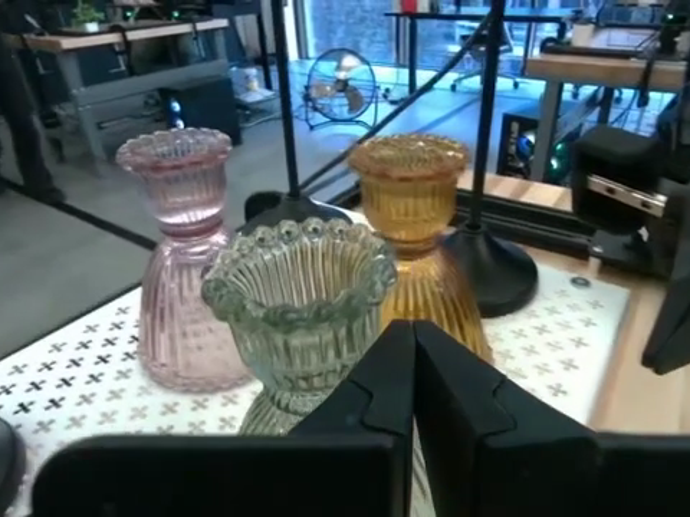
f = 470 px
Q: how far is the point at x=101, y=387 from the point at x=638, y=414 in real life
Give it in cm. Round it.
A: 36
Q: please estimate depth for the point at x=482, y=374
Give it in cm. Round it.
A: 8
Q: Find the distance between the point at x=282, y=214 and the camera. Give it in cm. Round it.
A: 29
